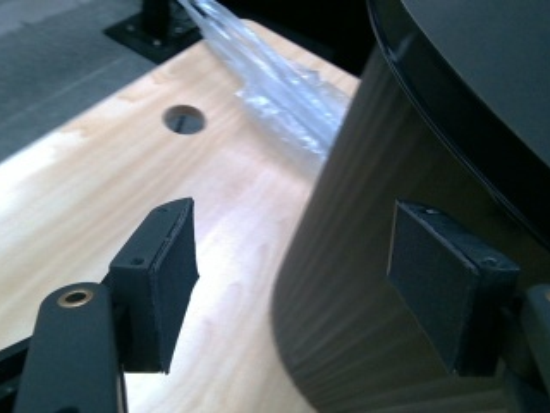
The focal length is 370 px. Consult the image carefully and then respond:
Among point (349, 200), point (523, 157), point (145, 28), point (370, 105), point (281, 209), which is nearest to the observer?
point (523, 157)

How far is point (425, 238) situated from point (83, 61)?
1601 millimetres

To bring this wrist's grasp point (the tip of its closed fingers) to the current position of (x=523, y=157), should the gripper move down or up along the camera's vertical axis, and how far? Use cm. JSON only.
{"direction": "up", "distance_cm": 1.9}

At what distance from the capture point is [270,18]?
1423 mm

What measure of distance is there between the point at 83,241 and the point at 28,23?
1573 mm

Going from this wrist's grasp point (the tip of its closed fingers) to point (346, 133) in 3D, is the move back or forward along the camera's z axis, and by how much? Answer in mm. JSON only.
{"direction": "forward", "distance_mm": 66}

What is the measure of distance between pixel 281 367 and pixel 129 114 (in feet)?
1.024

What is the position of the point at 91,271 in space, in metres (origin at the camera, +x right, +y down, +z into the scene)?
(-0.155, 0.054, 0.308)

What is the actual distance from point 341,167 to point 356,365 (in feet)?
0.378

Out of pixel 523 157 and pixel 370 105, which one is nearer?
pixel 523 157

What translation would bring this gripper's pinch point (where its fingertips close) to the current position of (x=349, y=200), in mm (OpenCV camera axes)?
(30, -10, 64)

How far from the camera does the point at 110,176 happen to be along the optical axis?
1.199 feet

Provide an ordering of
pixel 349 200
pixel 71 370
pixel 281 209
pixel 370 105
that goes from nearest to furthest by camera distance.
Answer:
pixel 71 370 → pixel 370 105 → pixel 349 200 → pixel 281 209

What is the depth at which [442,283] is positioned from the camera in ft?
0.262

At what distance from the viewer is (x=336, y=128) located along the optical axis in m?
0.433

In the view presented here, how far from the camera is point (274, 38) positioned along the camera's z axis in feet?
1.879

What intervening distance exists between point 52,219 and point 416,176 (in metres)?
0.315

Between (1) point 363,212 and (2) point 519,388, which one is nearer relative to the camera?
(2) point 519,388

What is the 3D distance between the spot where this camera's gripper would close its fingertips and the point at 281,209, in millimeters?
279

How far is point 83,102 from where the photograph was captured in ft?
4.156

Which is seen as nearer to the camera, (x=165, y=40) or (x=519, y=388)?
(x=519, y=388)

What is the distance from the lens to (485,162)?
94mm

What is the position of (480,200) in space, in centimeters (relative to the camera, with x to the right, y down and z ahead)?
(6.3, -0.2, 11.7)

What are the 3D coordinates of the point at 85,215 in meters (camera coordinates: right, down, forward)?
(-0.174, 0.009, 0.334)

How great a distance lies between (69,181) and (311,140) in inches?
9.95

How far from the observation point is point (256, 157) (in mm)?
426

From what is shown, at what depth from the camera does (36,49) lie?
4.475 ft
